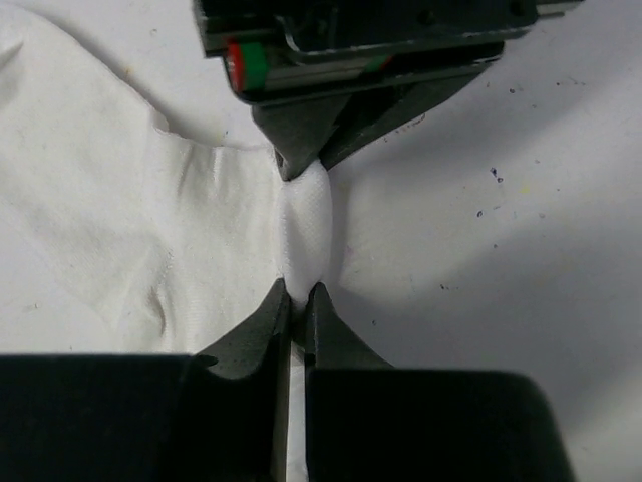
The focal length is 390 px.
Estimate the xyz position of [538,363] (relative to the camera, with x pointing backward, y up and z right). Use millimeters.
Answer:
(-140, -43, 79)

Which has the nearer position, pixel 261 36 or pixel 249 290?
pixel 261 36

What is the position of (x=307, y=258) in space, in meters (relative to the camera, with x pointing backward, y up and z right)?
(-0.149, -0.006, -0.005)

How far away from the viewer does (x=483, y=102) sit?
0.152 metres

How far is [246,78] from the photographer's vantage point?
6.7 cm

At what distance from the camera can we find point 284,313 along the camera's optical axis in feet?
0.355

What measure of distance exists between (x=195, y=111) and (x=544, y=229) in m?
0.152

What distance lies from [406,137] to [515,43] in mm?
55

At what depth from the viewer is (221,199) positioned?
0.538ft

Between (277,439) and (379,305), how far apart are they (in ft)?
0.281

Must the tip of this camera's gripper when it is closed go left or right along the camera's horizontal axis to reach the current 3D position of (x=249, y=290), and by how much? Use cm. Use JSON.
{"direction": "left", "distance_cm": 2.3}

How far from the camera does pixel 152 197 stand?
0.168 meters

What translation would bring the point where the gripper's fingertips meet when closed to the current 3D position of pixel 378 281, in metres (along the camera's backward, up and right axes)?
(-0.005, 0.003, 0.029)

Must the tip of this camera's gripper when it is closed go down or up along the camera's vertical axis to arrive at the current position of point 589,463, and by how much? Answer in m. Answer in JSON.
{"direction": "down", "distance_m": 0.058}

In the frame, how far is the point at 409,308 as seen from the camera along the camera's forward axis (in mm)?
151

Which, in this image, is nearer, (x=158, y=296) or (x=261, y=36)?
(x=261, y=36)

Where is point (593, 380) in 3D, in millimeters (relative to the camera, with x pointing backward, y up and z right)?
(-136, -48, 96)

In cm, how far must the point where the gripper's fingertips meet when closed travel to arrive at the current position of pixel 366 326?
2.9

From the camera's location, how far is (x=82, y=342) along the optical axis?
17.7cm

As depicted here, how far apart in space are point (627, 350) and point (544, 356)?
2.7cm

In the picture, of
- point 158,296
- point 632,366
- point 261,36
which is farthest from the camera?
point 158,296

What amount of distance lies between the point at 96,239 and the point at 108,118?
57 millimetres

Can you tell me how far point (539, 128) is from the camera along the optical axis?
0.483 ft

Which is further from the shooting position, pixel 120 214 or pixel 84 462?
pixel 120 214

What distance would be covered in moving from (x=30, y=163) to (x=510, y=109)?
21.9 cm

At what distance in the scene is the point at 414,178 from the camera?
0.508 feet

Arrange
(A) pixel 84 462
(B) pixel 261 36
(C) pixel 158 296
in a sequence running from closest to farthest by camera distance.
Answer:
(A) pixel 84 462, (B) pixel 261 36, (C) pixel 158 296
